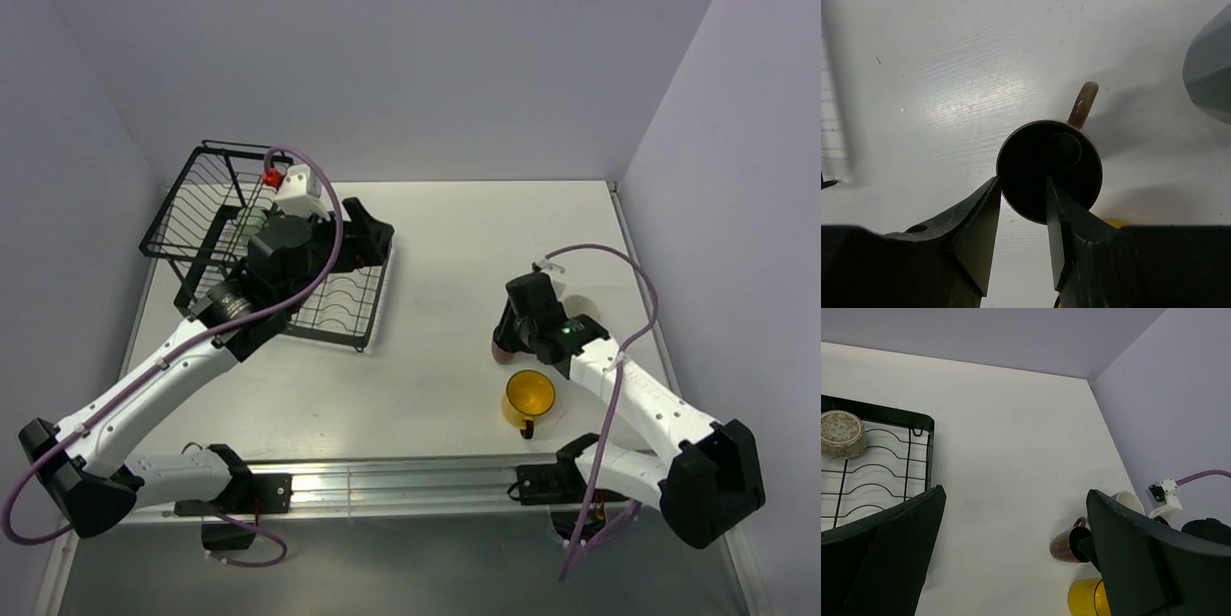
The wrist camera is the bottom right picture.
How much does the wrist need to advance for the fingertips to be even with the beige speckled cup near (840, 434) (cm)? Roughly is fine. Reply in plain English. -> Projected onto the approach axis, the distance from the fingertips to the beige speckled cup near (840, 434) comes to 19 centimeters.
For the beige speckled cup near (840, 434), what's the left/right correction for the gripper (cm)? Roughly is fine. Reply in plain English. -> Lining my fingers up with the beige speckled cup near (840, 434) takes a sideways move of 27 centimeters left.
